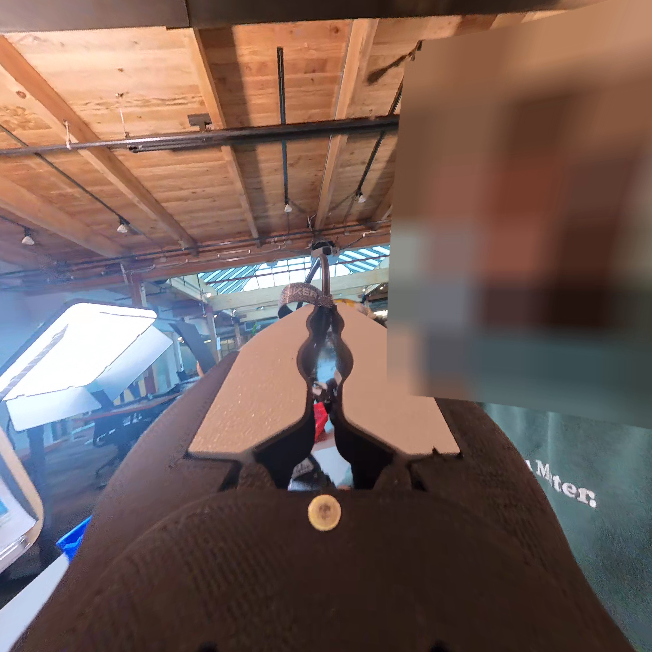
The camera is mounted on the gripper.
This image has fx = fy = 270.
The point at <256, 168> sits 3.570 m from the camera.
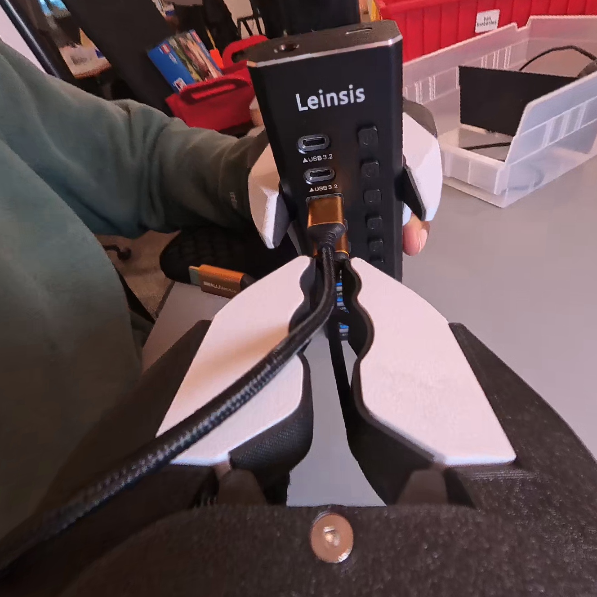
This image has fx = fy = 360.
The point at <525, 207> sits 0.333 m from the camera.
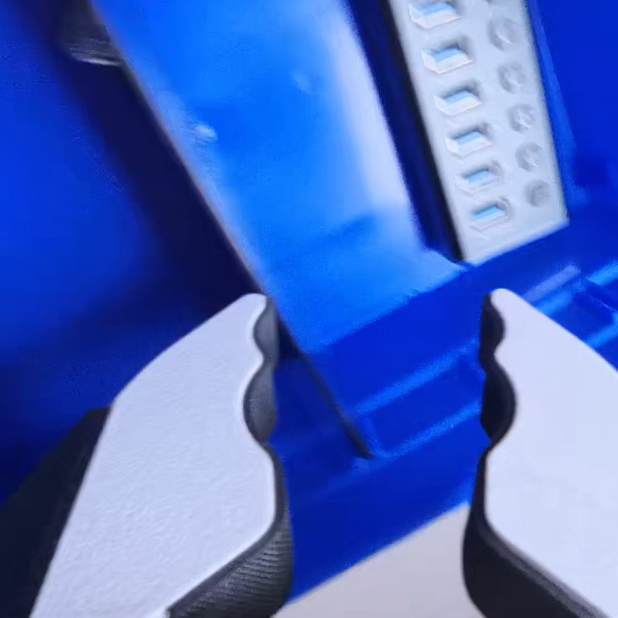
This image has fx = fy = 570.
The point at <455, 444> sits 0.160 m from the camera.
